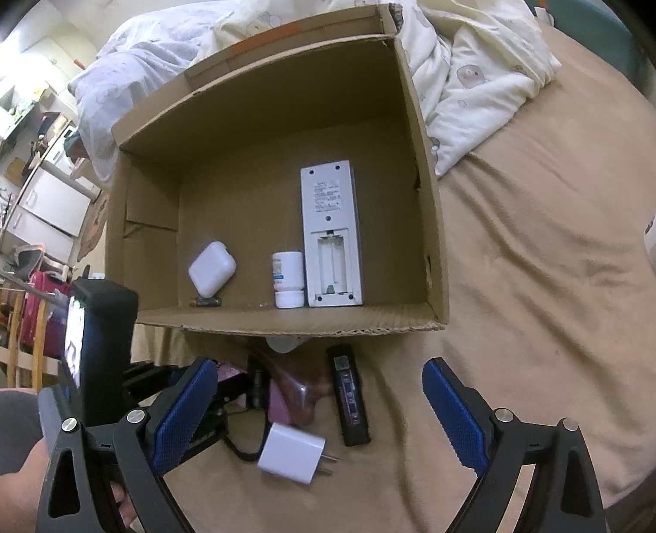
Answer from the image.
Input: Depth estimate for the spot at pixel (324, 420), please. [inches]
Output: Approximately 7.2 in.
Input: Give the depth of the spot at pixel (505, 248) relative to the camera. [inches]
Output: About 7.6 in.
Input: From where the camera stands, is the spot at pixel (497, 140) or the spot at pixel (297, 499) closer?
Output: It looks like the spot at pixel (297, 499) is nearer.
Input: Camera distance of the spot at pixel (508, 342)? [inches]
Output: Estimated at 6.4 in.
